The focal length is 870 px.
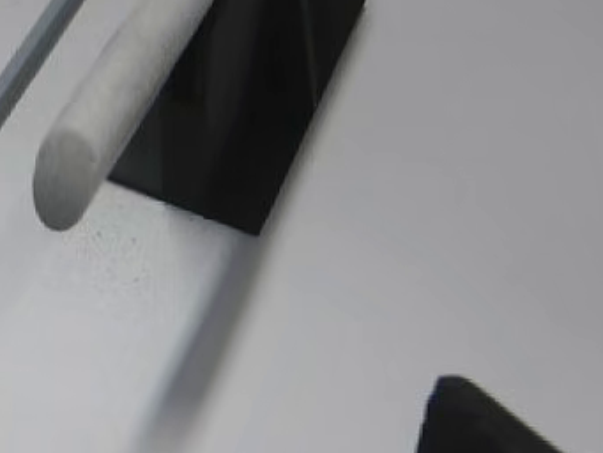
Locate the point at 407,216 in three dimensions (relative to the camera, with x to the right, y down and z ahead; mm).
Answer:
(48, -4, 401)

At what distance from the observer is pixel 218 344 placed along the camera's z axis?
35.7 cm

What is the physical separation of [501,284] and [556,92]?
11.4cm

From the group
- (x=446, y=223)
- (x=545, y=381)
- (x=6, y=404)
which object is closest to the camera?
(x=6, y=404)

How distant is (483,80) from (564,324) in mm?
132

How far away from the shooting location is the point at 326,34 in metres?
0.446

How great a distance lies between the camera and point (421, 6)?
468mm

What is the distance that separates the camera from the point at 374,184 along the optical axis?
0.408 meters

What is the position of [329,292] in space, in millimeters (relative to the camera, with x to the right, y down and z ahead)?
(12, 29, 376)

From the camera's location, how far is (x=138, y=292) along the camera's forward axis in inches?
14.34

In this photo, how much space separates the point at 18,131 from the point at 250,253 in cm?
12.5

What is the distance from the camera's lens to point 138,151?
0.396 m

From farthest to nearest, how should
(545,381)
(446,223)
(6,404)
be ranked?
1. (446,223)
2. (545,381)
3. (6,404)

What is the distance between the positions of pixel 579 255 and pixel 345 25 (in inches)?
6.31

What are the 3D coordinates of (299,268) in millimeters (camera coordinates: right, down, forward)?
(-1, 18, 381)

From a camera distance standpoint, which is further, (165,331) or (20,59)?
(20,59)

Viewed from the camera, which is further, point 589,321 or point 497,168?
point 497,168

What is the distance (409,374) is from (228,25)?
158 millimetres

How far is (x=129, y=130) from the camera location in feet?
0.790

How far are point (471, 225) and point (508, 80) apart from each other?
89mm

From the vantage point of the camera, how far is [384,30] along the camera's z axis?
1.498 ft

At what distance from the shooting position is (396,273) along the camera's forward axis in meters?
0.386

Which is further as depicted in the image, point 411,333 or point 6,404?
point 411,333
